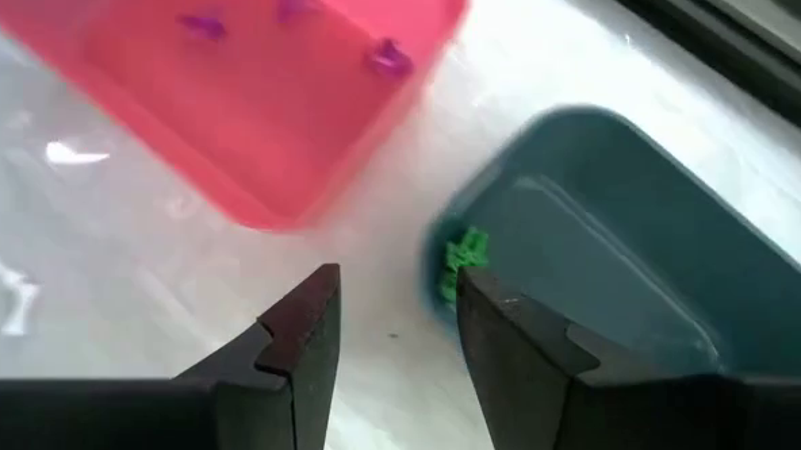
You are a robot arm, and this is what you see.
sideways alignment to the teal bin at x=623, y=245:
Right 4 in
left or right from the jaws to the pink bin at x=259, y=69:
Left
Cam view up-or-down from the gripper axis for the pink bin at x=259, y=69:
Up
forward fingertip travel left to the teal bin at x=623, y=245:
4 in
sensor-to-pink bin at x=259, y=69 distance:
9 in
